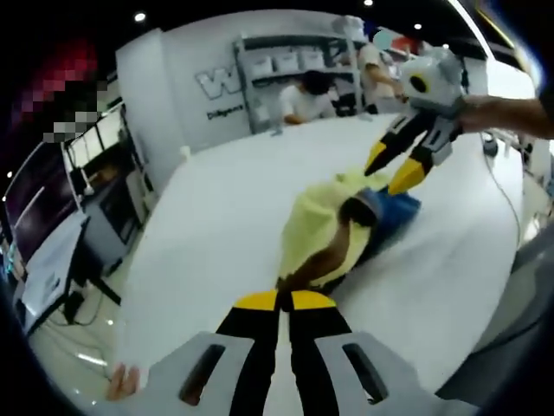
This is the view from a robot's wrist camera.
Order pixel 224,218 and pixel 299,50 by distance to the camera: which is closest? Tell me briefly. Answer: The closer one is pixel 224,218.
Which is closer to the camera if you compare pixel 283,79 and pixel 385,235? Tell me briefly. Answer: The nearer one is pixel 385,235.
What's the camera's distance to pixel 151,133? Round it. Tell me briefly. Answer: The depth is 1.8 m.
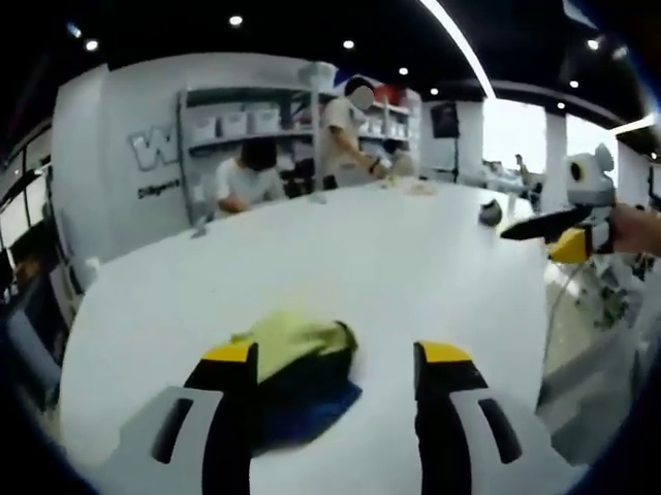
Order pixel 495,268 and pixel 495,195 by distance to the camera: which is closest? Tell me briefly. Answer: The closer one is pixel 495,268.
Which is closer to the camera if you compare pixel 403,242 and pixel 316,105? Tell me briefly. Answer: The nearer one is pixel 403,242.
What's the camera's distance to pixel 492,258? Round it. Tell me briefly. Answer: The depth is 0.5 m.
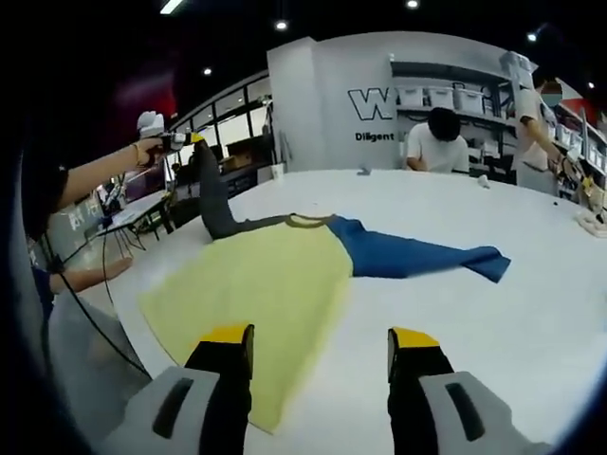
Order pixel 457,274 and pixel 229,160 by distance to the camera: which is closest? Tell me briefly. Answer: The closer one is pixel 457,274.
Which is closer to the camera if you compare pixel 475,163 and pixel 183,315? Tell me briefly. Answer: The nearer one is pixel 183,315.
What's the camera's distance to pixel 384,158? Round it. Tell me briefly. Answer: The depth is 2.4 m.
